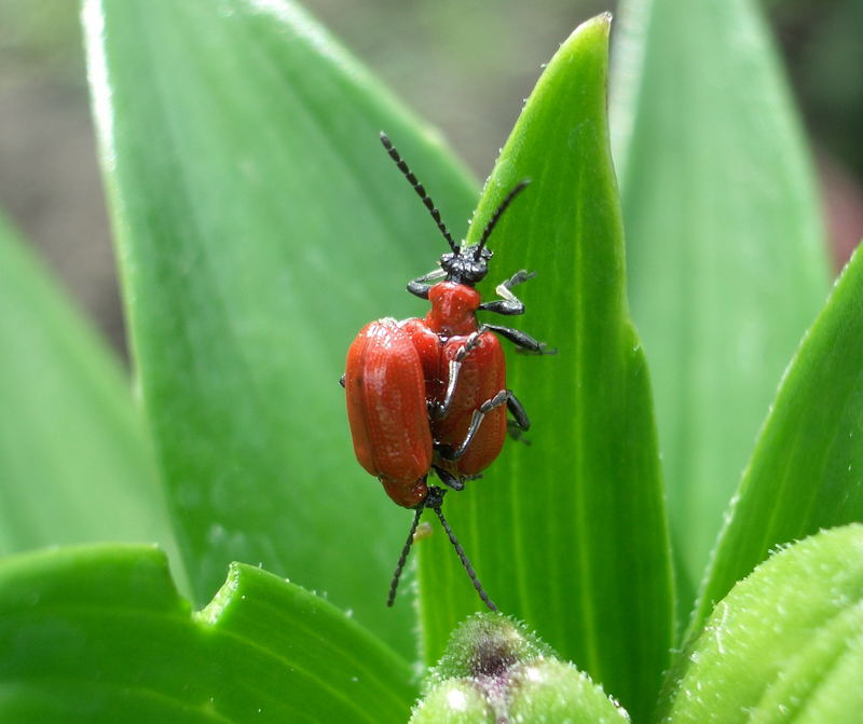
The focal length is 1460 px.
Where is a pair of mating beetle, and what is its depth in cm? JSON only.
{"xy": [436, 382], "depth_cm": 5.0}
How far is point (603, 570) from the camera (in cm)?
4.2
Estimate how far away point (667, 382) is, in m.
0.06
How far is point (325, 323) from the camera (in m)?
0.05
